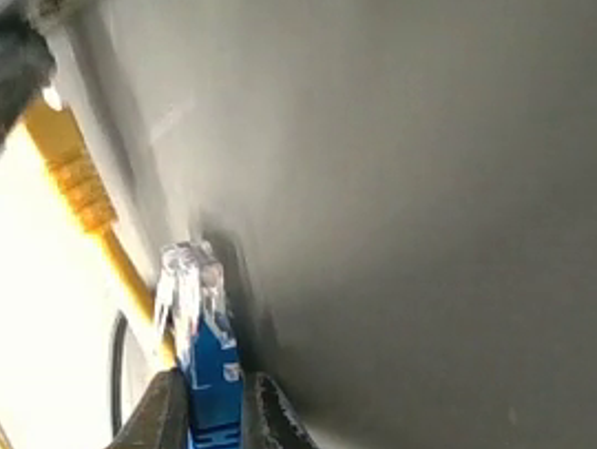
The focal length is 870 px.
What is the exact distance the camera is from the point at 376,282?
0.369ft

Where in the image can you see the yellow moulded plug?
(69, 166)

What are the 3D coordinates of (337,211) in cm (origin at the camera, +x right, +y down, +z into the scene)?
(0.5, -0.2, 11.3)

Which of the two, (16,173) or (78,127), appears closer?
(78,127)

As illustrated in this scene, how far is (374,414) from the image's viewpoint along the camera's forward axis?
0.13 metres

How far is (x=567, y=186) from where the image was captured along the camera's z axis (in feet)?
0.28

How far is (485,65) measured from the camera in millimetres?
85

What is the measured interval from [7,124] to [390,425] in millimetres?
71

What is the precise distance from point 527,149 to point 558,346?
0.02 metres

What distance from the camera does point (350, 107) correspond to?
10.3 centimetres

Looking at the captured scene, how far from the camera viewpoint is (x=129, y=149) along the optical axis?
0.15 meters

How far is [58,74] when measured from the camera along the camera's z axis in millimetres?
161

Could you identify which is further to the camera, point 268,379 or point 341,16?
point 268,379

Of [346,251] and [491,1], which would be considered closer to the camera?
[491,1]

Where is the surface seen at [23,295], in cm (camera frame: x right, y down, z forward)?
(-7.7, 2.0, 23.6)

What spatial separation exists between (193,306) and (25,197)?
0.08 metres

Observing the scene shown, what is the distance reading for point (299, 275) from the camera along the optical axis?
0.12 m

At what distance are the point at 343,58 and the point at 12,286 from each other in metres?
0.17
